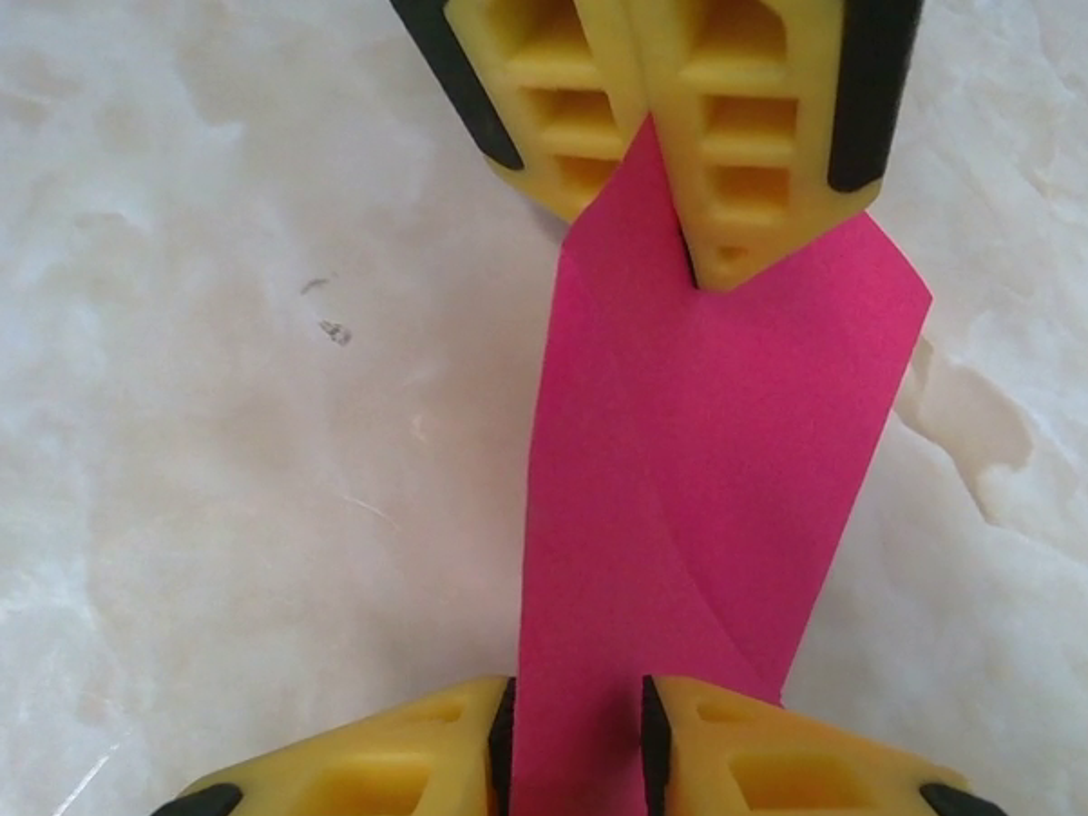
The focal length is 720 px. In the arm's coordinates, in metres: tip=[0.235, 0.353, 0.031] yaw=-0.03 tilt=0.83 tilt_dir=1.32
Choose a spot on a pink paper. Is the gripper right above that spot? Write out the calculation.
Pink paper: at (710, 424)
Spot straight below the gripper: (584, 710)
Offset right in the image ≈ 0.026 m
Offset up in the image ≈ 0.047 m
Image right, in the arm's axes = (cos(yaw), sin(yaw)) = (cos(-0.03), sin(-0.03)) = (1.000, -0.030)
Image up, in the arm's axes = (-sin(yaw), cos(yaw)) = (0.030, 1.000)
Move = offset right × image right + offset up × image up = 0.026 × (1.000, -0.030) + 0.047 × (0.030, 1.000) = (0.027, 0.046) m
Target = tip + move = (0.235, 0.353) + (0.027, 0.046) = (0.262, 0.399) m
Distance to move = √(0.027² + 0.046²) = 0.053 m
Lined up (within 0.02 m)? 0.053 ≥ 0.02, so no
